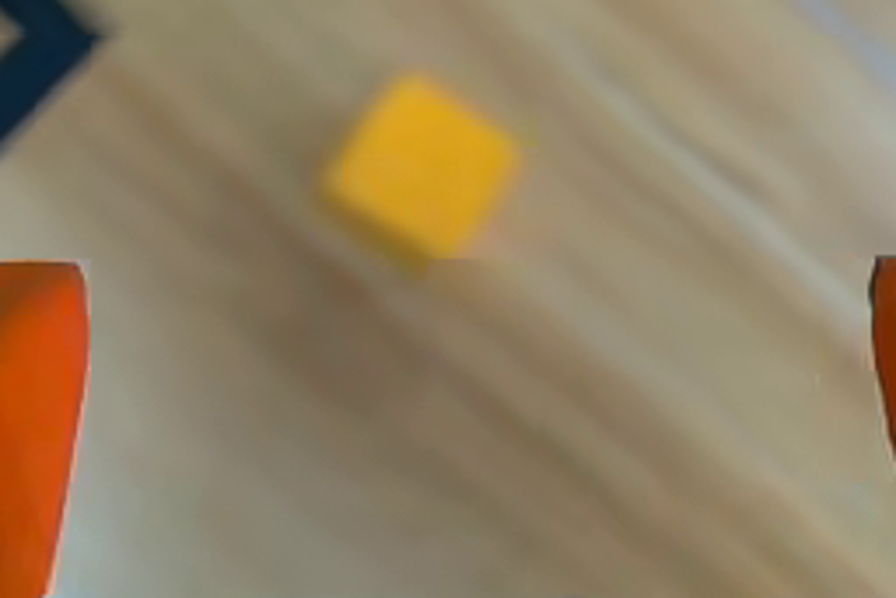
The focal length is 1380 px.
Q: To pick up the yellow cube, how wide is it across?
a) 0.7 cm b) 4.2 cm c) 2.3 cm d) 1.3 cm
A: b) 4.2 cm
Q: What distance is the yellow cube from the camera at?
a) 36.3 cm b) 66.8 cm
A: a) 36.3 cm
